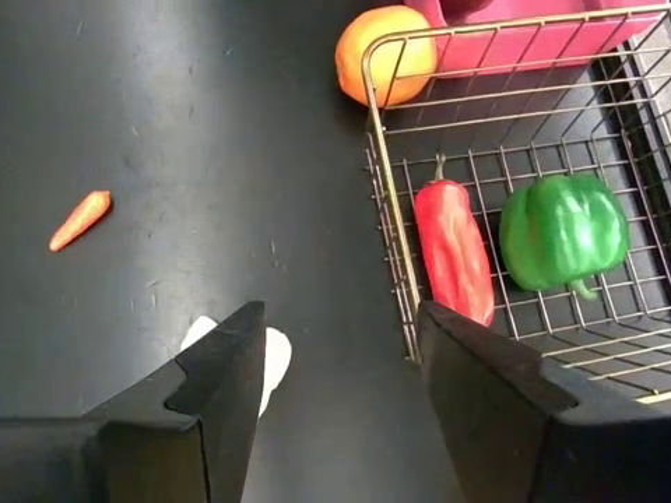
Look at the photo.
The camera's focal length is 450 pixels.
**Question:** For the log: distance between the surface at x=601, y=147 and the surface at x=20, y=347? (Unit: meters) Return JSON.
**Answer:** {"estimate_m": 0.488}

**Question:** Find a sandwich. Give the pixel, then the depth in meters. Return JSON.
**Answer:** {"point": null, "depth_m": null}

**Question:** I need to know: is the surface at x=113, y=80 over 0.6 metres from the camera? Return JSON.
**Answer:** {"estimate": false}

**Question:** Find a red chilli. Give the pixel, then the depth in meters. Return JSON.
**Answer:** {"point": [456, 252], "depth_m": 0.332}

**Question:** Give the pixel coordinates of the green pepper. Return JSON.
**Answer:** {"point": [562, 229]}

